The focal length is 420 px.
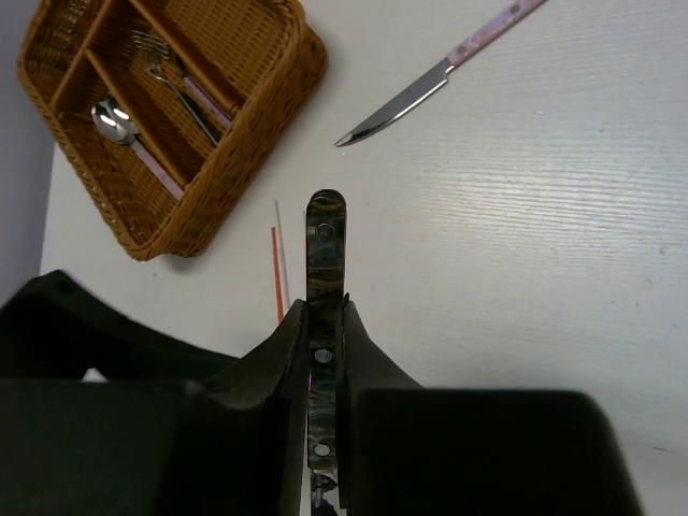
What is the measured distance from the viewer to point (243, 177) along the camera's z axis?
0.427m

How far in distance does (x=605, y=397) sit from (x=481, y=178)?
0.591 feet

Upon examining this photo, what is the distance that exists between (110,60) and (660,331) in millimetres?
619

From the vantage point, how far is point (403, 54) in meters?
0.368

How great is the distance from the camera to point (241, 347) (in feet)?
1.427

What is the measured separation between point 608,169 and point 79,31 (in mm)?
664

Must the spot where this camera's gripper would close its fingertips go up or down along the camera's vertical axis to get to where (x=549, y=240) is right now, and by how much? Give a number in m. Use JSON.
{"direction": "up", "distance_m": 0.034}

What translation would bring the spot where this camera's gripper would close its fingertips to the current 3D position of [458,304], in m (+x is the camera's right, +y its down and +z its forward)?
(0.097, 0.016, 0.186)

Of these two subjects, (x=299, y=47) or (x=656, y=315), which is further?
(x=299, y=47)

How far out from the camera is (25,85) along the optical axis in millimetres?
546

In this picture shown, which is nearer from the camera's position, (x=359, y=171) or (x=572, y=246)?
(x=572, y=246)

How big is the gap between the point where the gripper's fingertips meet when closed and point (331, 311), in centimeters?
1.4

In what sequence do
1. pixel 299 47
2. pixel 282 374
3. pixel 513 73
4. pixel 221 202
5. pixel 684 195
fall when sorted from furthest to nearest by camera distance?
1. pixel 221 202
2. pixel 299 47
3. pixel 513 73
4. pixel 684 195
5. pixel 282 374

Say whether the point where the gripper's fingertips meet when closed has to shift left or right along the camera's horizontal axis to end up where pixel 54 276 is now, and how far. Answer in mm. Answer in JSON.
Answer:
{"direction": "left", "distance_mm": 130}

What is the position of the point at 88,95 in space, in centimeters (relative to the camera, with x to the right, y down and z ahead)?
(-32.5, -21.5, 52.9)

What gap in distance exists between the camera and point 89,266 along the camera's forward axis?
22.20 inches

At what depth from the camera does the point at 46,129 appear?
2.072 feet

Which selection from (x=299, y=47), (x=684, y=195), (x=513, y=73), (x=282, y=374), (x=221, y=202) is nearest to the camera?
(x=282, y=374)

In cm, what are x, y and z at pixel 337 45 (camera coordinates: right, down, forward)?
(-0.7, -20.9, 40.0)

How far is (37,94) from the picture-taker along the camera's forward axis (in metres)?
0.537

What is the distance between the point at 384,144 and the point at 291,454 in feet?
1.083

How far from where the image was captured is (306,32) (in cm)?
36.0

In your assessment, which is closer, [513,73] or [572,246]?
[572,246]

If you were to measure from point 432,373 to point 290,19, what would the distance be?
0.315 m

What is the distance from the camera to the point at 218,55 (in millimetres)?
460

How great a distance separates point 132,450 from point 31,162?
2.499 feet

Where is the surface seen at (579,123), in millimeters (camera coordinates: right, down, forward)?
(171, -103, 302)
